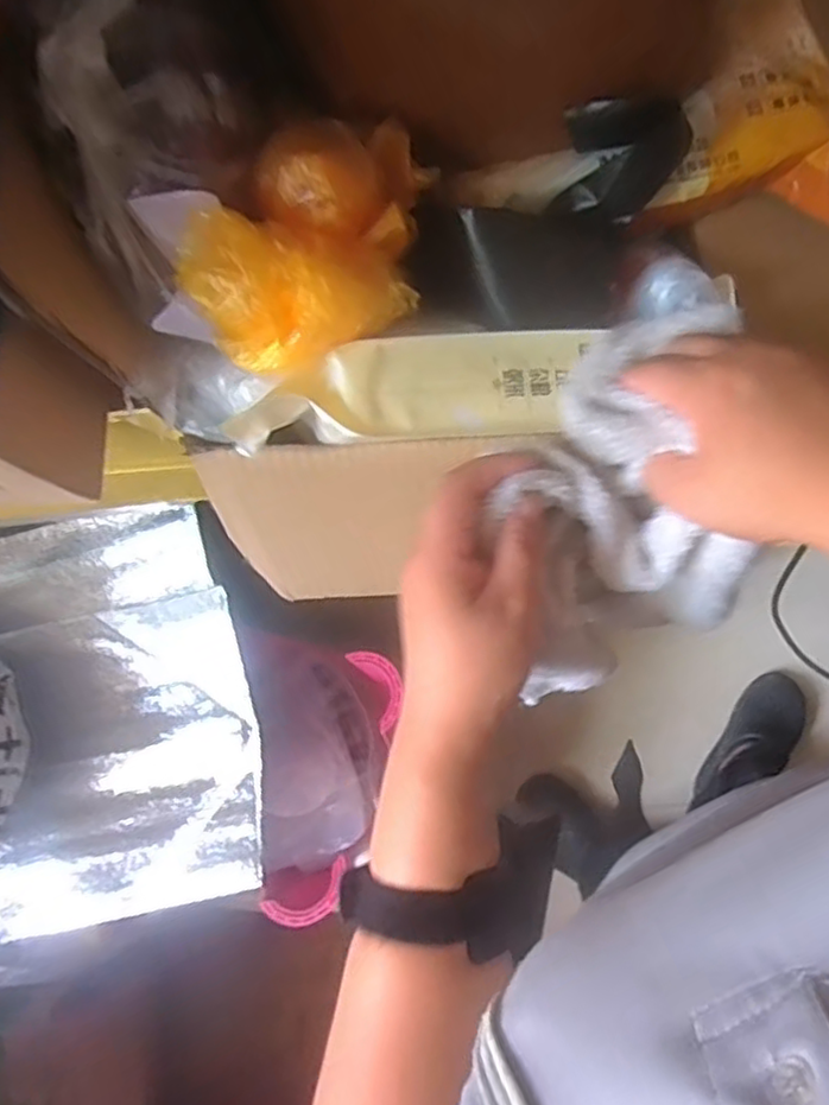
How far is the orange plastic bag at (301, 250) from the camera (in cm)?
35.1
